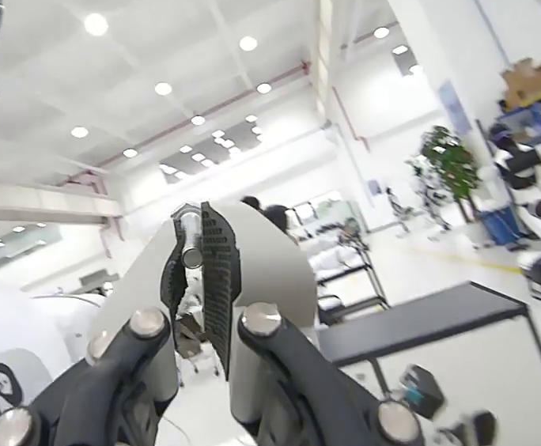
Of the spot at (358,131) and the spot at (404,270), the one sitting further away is the spot at (358,131).
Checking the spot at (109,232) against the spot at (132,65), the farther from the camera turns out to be the spot at (109,232).
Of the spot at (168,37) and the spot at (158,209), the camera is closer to the spot at (168,37).
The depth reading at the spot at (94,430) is 0.06 metres.
